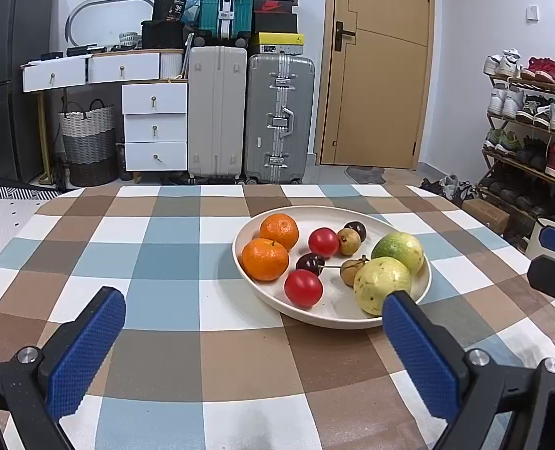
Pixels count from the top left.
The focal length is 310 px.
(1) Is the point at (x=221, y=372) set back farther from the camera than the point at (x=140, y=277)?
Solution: No.
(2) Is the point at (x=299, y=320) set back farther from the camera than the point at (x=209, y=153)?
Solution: No.
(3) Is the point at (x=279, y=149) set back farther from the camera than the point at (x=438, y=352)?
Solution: Yes.
